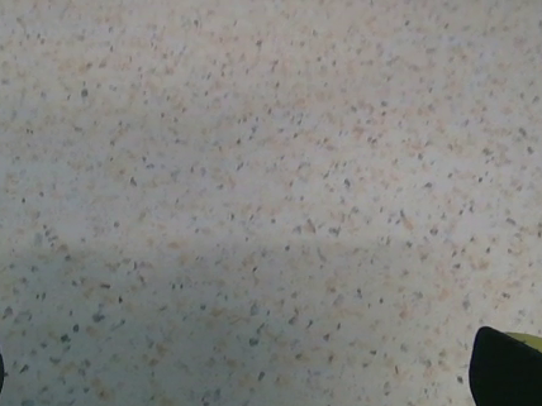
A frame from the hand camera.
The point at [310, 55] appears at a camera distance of 26.1 centimetres.
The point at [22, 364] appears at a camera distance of 15.3 centimetres.
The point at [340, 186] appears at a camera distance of 21.3 centimetres.
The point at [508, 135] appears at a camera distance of 24.5 centimetres.
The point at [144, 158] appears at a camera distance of 20.6 centimetres.
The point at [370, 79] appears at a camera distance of 25.6 centimetres.
